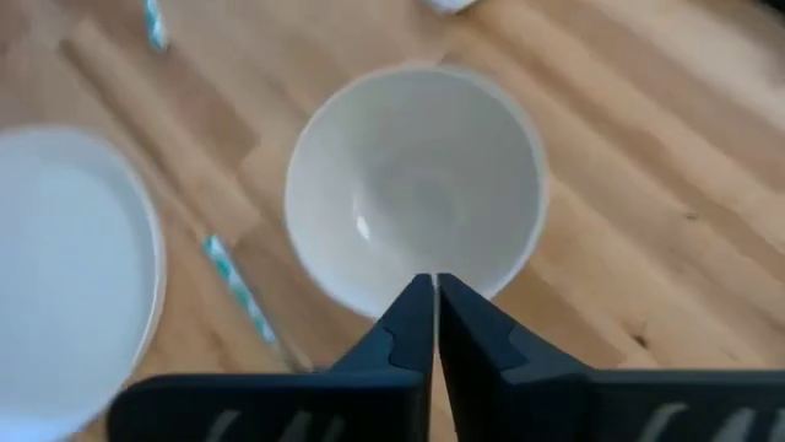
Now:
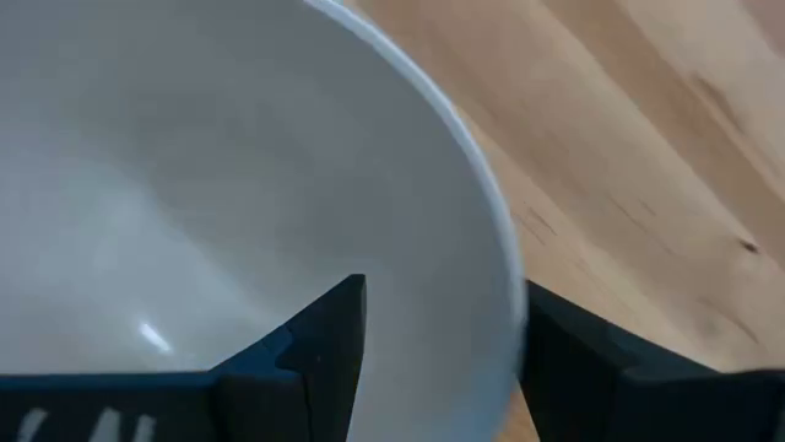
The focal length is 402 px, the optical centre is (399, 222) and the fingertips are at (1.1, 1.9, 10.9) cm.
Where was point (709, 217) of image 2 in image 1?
[661, 202]
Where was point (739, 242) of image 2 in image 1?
[683, 215]
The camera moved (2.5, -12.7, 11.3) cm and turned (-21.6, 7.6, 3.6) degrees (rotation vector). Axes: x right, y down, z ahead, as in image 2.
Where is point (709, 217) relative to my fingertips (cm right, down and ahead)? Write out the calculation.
Match in image 1: (661, 202)
Lens distortion: small
Without the rotation = (661, 202) rotated by (21.6, -7.6, -3.6) degrees = (605, 31)
Shift in y = 31 − 217 = -186 px
Pixels from centre = 31 − 222 = -191 px
Depth = (focal length × move down − pixels from centre × move ahead) ÷ shift = (402 × (-12.7) − (-191) × 11.3) ÷ (-186) = (-5105.4 − (-2158.3)) ÷ (-186) = -2947.1 ÷ (-186) = 15.8 cm
Right of the camera = (x − centre x) × depth ÷ focal length = (709 − 399) × 15.8 ÷ 402 = 12.2 cm
Down from the camera = (y − centre y) × depth ÷ focal length = (217 − 222) × 15.8 ÷ 402 = -0.2 cm
From the fingertips = (right, down, depth) − fingertips = (12.2, -0.2, 15.8) − (1.1, 1.9, 10.9) = (11.1, -2.1, 4.9) cm
Between the fingers? no
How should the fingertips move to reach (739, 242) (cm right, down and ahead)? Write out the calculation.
Match in image 1: (683, 215)
Lens distortion: small
Without the rotation = (683, 215) rotated by (21.6, -7.6, -3.6) degrees = (624, 45)
Shift in y = 45 − 242 = -197 px
Pixels from centre = 45 − 222 = -177 px
Depth = (focal length × move down − pixels from centre × move ahead) ÷ shift = (402 × (-12.7) − (-177) × 11.3) ÷ (-197) = (-5105.4 − (-2000.1)) ÷ (-197) = -3105.3 ÷ (-197) = 15.8 cm
Right of the camera = (x − centre x) × depth ÷ focal length = (739 − 399) × 15.8 ÷ 402 = 13.4 cm
Down from the camera = (y − centre y) × depth ÷ focal length = (242 − 222) × 15.8 ÷ 402 = 0.8 cm
From the fingertips = (right, down, depth) − fingertips = (13.4, 0.8, 15.8) − (1.1, 1.9, 10.9) = (12.3, -1.1, 4.9) cm
Between the fingers? no
